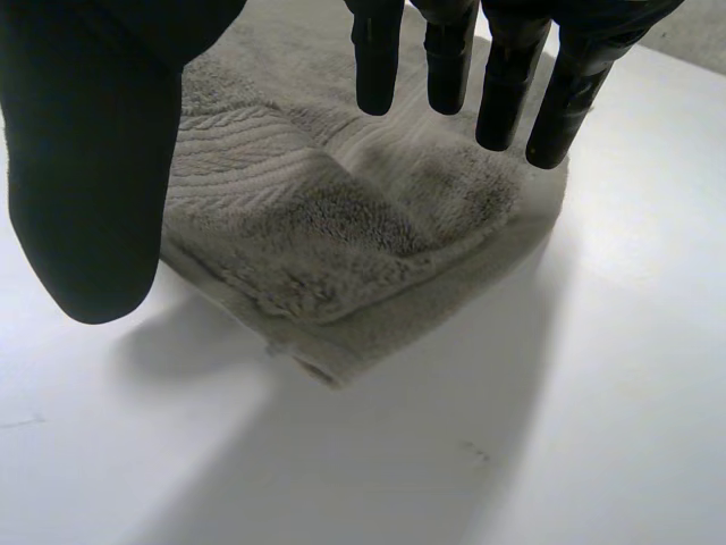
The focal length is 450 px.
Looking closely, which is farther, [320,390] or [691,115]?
[691,115]

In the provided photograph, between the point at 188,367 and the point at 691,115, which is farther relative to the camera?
the point at 691,115

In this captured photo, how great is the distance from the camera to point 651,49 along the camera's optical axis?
0.56m

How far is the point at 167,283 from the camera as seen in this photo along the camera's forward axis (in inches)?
5.86

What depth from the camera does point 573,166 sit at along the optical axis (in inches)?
9.74

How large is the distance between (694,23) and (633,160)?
0.42 metres

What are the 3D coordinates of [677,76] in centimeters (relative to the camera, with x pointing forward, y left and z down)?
(46.6, -33.6, -20.2)

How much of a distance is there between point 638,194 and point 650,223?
26 millimetres

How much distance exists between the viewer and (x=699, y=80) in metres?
0.48

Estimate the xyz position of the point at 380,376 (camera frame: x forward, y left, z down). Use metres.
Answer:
(0.137, -0.007, 0.033)

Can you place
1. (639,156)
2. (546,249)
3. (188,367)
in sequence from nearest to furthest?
1. (188,367)
2. (546,249)
3. (639,156)

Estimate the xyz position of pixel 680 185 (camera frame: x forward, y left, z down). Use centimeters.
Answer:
(26.4, -19.2, -5.0)

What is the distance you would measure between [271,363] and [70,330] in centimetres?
6.0

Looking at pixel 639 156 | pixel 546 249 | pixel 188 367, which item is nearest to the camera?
pixel 188 367

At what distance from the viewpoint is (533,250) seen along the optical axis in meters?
0.19

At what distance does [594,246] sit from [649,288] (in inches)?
1.09

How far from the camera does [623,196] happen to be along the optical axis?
0.777ft

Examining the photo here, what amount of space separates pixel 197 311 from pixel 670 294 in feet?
0.62

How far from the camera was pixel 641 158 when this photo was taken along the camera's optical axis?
0.919 feet

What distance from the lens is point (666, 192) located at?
25.4cm

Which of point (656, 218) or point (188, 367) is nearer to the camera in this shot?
point (188, 367)

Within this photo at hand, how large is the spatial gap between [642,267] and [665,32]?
20.77 inches

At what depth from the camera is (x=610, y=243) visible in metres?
0.20
